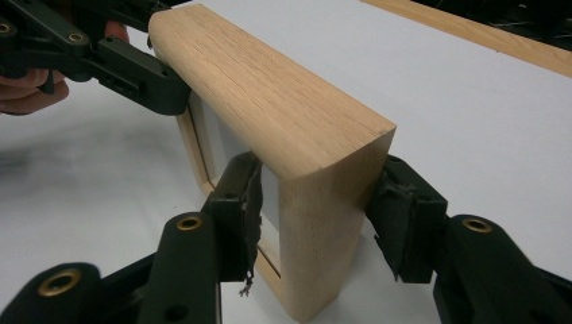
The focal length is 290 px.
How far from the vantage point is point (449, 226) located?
0.226 feet

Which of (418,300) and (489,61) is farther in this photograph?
(489,61)

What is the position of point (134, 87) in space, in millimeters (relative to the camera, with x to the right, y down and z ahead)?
(-66, -33, 127)

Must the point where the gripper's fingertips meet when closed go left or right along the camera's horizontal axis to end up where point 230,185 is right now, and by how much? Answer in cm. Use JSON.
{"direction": "left", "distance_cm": 2.3}

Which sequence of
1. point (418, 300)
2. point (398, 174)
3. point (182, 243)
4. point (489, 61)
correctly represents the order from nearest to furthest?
point (182, 243) → point (398, 174) → point (418, 300) → point (489, 61)

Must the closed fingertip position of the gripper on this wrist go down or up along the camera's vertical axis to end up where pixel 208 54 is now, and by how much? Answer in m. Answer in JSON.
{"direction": "up", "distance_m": 0.046}

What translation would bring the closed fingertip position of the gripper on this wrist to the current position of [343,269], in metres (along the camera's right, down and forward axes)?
(0.017, 0.039, 0.018)

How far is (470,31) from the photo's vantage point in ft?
1.266

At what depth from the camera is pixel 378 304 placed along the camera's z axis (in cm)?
15.8

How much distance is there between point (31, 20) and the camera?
116 millimetres

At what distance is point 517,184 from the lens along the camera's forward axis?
202 millimetres

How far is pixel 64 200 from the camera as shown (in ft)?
0.720

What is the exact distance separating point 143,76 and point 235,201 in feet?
0.287

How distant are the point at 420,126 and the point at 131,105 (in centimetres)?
27.3

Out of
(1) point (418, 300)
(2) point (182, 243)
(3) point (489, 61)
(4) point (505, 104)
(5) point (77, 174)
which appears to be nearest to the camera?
(2) point (182, 243)

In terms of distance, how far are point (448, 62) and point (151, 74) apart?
0.983 feet

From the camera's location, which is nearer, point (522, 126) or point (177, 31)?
point (177, 31)

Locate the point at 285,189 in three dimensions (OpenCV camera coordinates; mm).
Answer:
(0, 7, 76)

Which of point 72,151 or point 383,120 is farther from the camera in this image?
point 72,151

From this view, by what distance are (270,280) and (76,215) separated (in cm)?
15.3

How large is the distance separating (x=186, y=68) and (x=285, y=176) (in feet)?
0.183

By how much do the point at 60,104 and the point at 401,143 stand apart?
1.106 ft

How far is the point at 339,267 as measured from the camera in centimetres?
12.3

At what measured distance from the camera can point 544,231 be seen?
17.8 cm

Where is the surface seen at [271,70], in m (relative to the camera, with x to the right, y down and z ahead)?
(-0.004, -0.030, 0.095)

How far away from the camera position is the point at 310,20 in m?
0.395

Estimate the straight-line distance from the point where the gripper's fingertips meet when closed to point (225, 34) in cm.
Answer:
6.8
